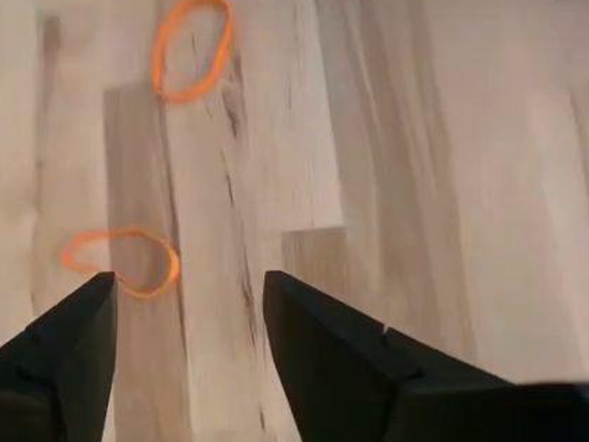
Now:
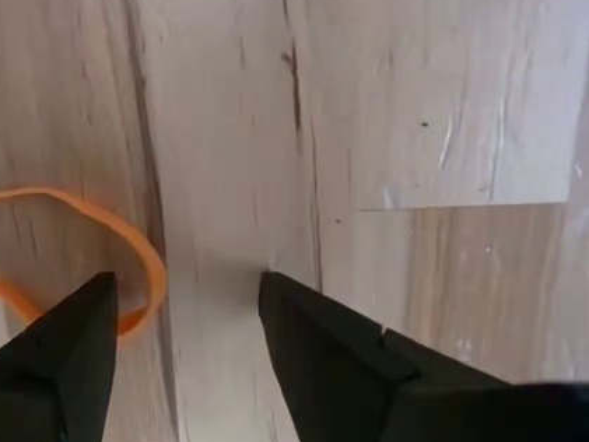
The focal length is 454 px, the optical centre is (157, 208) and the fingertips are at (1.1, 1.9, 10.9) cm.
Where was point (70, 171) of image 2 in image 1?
[143, 221]
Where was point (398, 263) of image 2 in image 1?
[279, 255]
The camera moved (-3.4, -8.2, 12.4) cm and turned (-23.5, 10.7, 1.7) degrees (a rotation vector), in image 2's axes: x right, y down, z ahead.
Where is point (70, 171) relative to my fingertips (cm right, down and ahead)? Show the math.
Match in image 1: (143, 221)
Lens distortion: small
With the camera's turn undone = (143, 221) rotated by (23.5, -10.7, -1.7) degrees = (48, 25)
Parallax in y = 25 − 171 = -146 px
Pixels from centre = 25 − 208 = -183 px
Depth = (focal length × move down − pixels from centre × move ahead) / parallax = (454 × (-8.2) − (-183) × 12.4) / (-146) = (-3722.8 − (-2269.2)) / (-146) = -1453.6 / (-146) = 10.0 cm
Right of the camera = (x − centre x) × depth / focal length = (70 − 157) × 10.0 / 454 = -1.9 cm
Down from the camera = (y − centre y) × depth / focal length = (171 − 208) × 10.0 / 454 = -0.8 cm
From the fingertips = (right, down, depth) − fingertips = (-1.9, -0.8, 10.0) − (1.1, 1.9, 10.9) = (-3.0, -2.7, -0.9) cm
Between the fingers? no
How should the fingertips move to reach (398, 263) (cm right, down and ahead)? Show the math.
Match in image 1: (279, 255)
Lens distortion: small
With the camera's turn undone = (279, 255) rotated by (23.5, -10.7, -1.7) degrees = (192, 63)
Parallax in x = 192 − 398 = -206 px
Pixels from centre = 192 − 157 = 35 px
Depth = (focal length × move right − pixels from centre × move ahead) / parallax = (454 × (-3.4) − 35 × 12.4) / (-206) = (-1543.6 − 434) / (-206) = -1977.6 / (-206) = 9.6 cm
Right of the camera = (x − centre x) × depth / focal length = (398 − 157) × 9.6 / 454 = 5.1 cm
Down from the camera = (y − centre y) × depth / focal length = (263 − 208) × 9.6 / 454 = 1.2 cm
From the fingertips = (right, down, depth) − fingertips = (5.1, 1.2, 9.6) − (1.1, 1.9, 10.9) = (4.0, -0.7, -1.3) cm
Between the fingers? maybe
